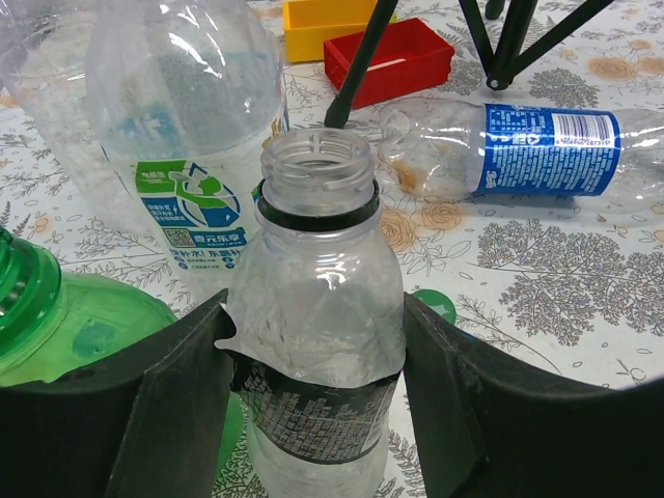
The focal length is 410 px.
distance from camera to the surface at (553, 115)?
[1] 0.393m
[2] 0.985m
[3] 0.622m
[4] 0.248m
4
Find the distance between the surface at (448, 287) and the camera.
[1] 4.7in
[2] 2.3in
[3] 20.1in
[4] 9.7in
4
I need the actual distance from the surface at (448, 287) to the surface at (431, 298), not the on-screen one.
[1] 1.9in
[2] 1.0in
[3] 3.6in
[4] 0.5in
2
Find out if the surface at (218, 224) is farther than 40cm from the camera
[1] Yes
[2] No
2
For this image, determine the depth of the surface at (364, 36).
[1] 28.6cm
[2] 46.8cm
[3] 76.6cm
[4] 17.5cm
1
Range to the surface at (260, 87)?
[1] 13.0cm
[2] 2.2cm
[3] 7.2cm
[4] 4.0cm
1
